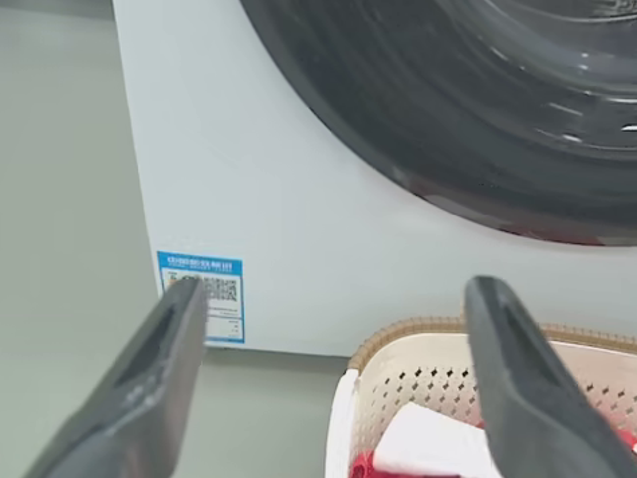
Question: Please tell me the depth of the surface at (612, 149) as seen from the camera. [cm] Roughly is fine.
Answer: 42 cm

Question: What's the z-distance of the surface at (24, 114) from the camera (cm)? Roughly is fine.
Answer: 90 cm

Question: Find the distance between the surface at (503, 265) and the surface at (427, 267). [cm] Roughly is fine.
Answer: 6 cm

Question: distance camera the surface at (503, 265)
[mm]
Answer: 521 mm

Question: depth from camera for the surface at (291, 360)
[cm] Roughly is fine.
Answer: 65 cm

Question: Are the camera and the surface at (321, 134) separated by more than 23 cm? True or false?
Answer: true

